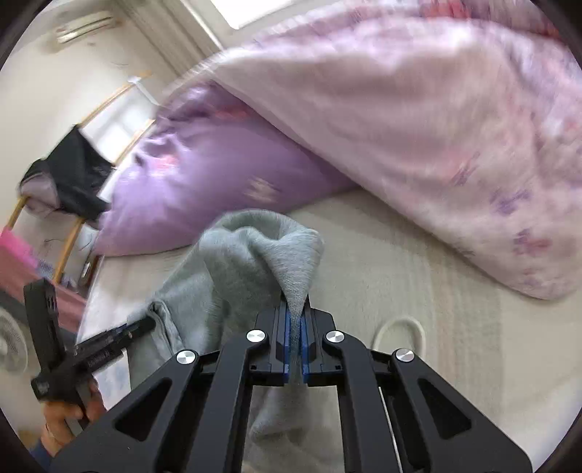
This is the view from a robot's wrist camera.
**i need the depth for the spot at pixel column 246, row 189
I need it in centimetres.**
32 centimetres

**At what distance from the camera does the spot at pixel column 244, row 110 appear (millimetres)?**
407 millimetres

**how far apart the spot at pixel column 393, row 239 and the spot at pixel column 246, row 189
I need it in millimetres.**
215 millimetres

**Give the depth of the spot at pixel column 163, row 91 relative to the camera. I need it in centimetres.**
197 centimetres

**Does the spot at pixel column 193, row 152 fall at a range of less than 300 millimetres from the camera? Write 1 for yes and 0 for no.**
0

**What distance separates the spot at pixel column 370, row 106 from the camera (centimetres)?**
20 centimetres

